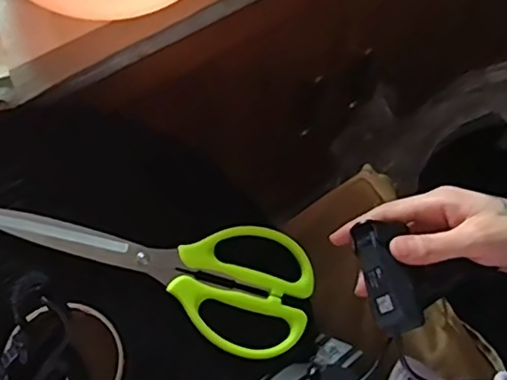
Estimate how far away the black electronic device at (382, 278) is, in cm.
39.1
